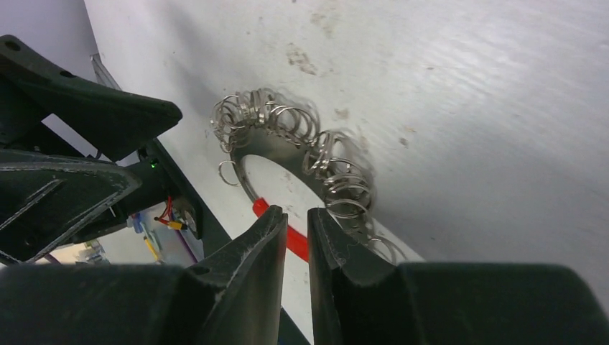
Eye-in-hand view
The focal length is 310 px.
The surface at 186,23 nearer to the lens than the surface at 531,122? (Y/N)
N

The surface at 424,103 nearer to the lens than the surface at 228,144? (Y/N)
Y

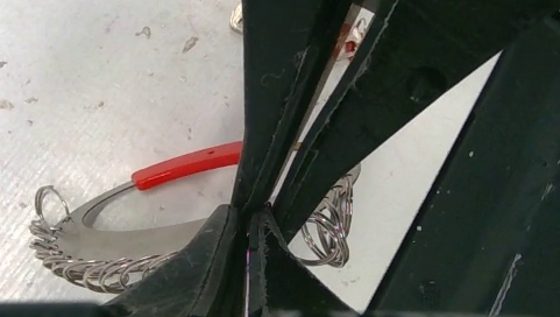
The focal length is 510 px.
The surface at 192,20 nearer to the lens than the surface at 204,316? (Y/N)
N

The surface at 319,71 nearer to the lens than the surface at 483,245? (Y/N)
Y

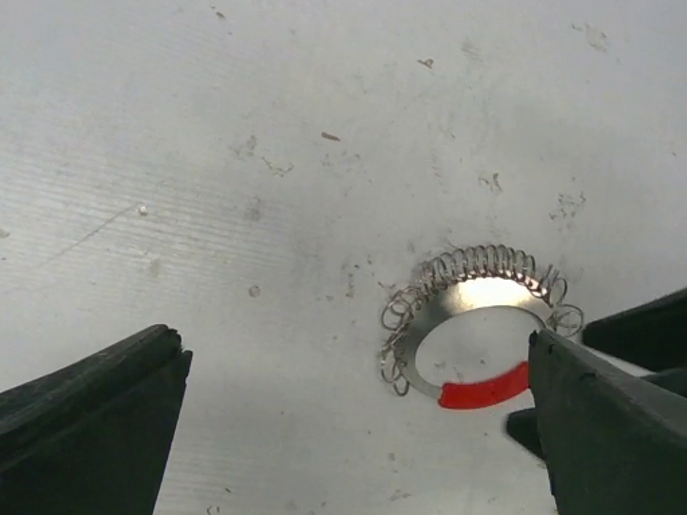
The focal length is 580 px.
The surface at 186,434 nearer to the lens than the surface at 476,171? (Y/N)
Y

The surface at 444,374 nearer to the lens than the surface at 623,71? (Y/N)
Y

